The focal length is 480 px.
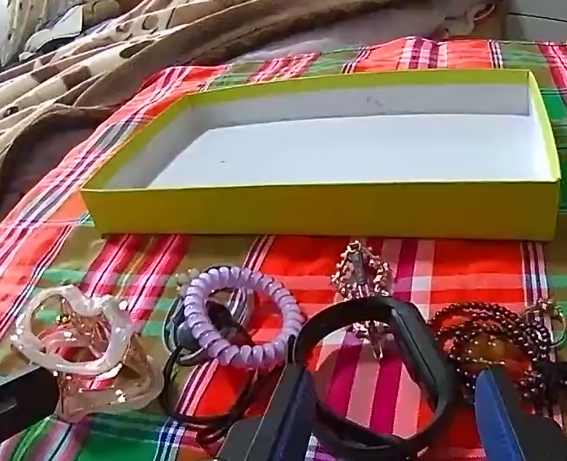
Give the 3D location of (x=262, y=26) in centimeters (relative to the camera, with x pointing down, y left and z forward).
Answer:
(-31.6, 4.4, 70.3)

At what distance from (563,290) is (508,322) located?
35mm

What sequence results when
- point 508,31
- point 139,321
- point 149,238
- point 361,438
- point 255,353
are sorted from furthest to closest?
point 508,31 → point 149,238 → point 139,321 → point 255,353 → point 361,438

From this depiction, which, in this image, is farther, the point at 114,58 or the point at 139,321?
the point at 114,58

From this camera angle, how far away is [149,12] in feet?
3.887

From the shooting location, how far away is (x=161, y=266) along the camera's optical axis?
0.873 ft

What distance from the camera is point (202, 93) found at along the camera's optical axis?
39.3cm

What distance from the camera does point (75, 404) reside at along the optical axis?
18.3cm

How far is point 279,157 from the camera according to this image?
0.326 m

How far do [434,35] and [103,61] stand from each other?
0.678m

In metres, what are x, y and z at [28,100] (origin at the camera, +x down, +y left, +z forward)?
(-0.281, 0.567, 0.911)

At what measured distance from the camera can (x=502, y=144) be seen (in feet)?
0.904

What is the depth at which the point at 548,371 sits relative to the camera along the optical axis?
5.63 inches

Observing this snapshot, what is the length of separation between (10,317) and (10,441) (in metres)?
0.100

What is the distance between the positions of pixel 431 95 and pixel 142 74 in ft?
1.553

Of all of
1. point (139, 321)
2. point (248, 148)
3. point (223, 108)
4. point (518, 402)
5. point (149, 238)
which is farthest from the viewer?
point (223, 108)

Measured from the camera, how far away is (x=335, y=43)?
2.314 ft

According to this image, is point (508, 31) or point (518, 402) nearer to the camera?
point (518, 402)

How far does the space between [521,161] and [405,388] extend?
166 mm

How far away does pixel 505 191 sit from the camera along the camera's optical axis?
19.2cm

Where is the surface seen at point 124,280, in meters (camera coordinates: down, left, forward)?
(0.027, 0.093, 0.265)

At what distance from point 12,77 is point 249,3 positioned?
3.650 ft
